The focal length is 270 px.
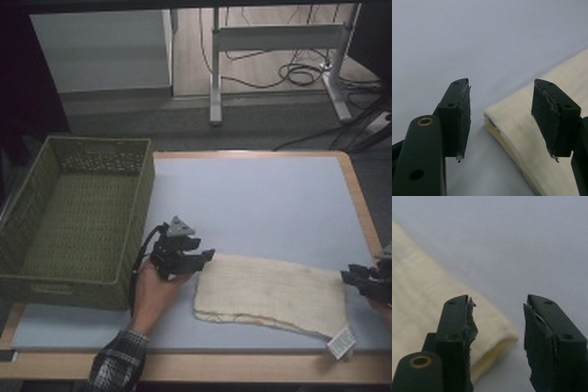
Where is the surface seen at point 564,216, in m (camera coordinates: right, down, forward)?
(0.050, -0.052, 0.187)

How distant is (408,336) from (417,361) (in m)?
0.07

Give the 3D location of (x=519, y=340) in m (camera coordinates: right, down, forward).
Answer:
(0.015, 0.023, 0.135)

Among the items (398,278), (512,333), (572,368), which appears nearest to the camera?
(572,368)

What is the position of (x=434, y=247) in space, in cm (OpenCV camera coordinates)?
(-3.7, -3.1, 18.0)

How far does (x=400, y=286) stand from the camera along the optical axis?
16.2 cm

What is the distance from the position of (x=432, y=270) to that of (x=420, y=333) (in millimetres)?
45

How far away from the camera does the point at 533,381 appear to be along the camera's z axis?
9.2 centimetres

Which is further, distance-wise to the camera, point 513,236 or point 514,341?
point 513,236

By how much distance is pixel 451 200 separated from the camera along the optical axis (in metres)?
0.20

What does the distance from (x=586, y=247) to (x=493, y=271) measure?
0.06 m

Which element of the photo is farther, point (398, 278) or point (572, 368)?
point (398, 278)

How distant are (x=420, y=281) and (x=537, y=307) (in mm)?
91

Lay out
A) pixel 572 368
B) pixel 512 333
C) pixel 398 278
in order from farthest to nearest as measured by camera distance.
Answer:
pixel 398 278 > pixel 512 333 > pixel 572 368

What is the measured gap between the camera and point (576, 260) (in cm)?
16.8

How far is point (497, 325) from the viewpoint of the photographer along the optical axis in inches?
5.05

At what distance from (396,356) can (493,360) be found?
0.05 metres

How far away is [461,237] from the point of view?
183 mm

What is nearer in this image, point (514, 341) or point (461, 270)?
point (514, 341)

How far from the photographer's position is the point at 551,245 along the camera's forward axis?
175mm

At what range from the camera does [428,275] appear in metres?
0.16

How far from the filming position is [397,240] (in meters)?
0.18
